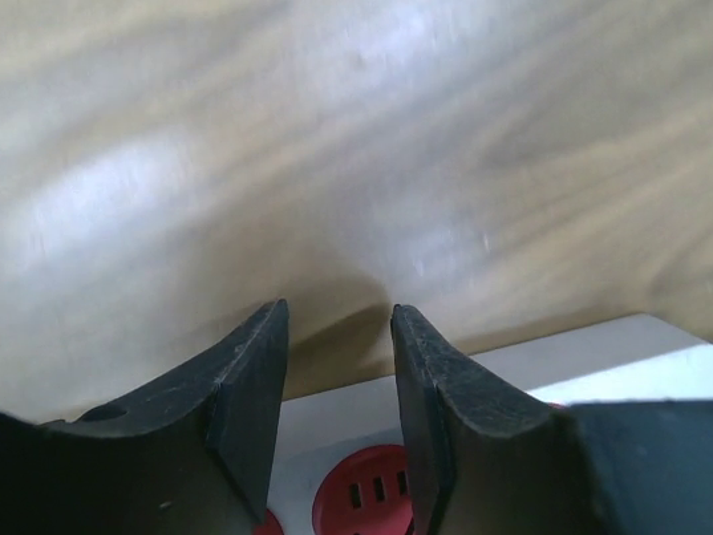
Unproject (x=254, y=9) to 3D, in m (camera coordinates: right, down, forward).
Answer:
(-0.027, -0.067, 0.134)

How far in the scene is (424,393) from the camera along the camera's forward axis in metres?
0.084

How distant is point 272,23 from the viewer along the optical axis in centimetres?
13.6

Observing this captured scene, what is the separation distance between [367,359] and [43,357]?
0.091 metres

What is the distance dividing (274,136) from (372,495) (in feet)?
0.326

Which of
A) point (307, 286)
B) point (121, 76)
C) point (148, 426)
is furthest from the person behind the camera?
point (307, 286)

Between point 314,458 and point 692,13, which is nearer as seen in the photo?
point 314,458

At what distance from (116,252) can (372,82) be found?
0.276ft

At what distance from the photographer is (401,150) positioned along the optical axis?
15.0 centimetres

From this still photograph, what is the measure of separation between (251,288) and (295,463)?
0.049 m

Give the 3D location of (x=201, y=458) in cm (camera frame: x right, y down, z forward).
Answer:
(-2.1, 2.6, 7.0)

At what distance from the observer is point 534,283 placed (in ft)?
0.549

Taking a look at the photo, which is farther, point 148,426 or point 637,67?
point 637,67

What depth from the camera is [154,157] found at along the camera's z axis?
137 millimetres

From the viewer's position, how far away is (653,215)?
0.171 m

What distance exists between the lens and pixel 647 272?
175mm

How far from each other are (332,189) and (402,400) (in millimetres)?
64

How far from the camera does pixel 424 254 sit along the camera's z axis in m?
0.158

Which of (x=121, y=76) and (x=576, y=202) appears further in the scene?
(x=576, y=202)

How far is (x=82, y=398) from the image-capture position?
0.481 ft

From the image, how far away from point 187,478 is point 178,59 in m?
0.109

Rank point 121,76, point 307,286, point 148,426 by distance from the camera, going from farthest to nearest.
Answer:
point 307,286 > point 121,76 > point 148,426

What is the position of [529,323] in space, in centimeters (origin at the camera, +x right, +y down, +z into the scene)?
(5.6, 1.8, 17.0)
